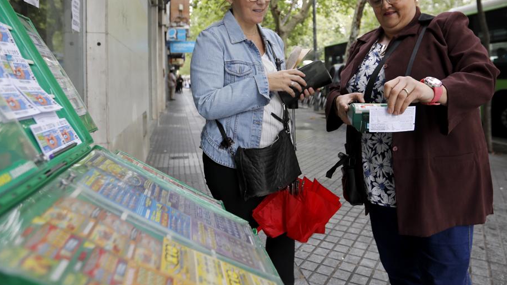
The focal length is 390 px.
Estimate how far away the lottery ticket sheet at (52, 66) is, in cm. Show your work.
Endpoints: (26, 20), (85, 115)
True size ≈ 40.2 cm
Apparent size = sqrt((85 - 26)^2 + (115 - 20)^2) = 112 px
Depth = focal length * true size / apparent size = 390 * 40.2 / 112 = 140.0 cm
